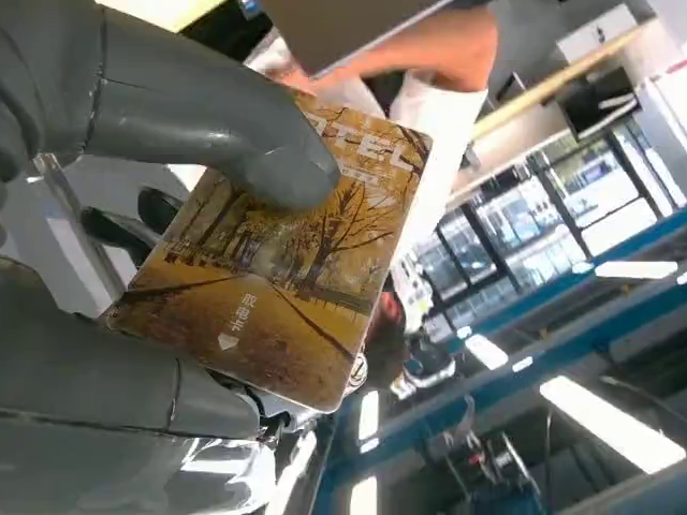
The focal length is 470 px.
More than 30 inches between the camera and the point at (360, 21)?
nope
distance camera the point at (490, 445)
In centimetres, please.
Looks like 198.0 centimetres.
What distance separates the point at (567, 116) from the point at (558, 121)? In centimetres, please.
Roughly 6.2 centimetres in a straight line.
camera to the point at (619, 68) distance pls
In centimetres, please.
About 269.0 centimetres.
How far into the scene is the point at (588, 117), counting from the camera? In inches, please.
Its depth is about 109.0 inches.
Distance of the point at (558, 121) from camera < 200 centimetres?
nope
